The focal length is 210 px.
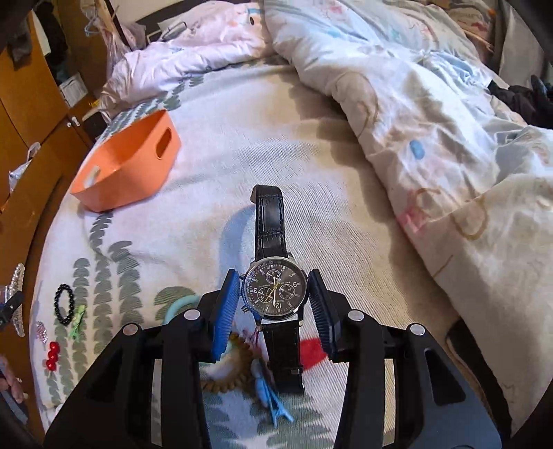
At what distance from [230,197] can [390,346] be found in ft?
0.67

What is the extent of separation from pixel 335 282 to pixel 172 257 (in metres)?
0.15

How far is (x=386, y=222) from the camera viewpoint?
183 mm

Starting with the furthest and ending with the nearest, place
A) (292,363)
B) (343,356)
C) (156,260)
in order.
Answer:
1. (156,260)
2. (292,363)
3. (343,356)

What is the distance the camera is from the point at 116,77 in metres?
0.47

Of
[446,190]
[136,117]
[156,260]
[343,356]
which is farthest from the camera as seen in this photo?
[136,117]

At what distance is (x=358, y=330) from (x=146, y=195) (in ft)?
0.94

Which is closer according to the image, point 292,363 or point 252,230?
point 292,363

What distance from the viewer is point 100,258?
22.4 cm

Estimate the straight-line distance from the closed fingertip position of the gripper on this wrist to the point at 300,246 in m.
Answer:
0.07

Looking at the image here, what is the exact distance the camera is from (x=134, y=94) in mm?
503

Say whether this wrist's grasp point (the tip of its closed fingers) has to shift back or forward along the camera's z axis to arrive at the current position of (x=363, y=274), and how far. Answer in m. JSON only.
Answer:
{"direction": "forward", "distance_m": 0.034}

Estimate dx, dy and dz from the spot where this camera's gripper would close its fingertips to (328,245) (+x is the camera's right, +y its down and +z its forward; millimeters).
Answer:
(48, -15, 55)

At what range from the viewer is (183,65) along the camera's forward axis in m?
0.48

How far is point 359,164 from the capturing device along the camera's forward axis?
0.23 meters

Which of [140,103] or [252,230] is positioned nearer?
[252,230]

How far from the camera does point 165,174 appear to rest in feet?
0.86

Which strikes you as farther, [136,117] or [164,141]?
[136,117]

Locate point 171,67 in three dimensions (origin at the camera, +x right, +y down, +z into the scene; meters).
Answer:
(-0.312, -0.475, 0.475)

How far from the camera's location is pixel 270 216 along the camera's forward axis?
136 millimetres

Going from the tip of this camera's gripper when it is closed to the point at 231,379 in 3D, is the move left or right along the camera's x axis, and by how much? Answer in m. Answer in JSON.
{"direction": "left", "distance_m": 0.032}

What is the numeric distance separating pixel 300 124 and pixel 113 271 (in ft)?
1.04

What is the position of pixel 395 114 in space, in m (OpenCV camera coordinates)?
(0.135, -0.119, 0.187)

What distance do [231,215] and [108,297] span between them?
190 millimetres

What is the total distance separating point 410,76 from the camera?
184mm

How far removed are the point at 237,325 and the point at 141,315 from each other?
105mm

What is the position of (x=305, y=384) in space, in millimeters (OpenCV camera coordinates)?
(23, 118, 121)
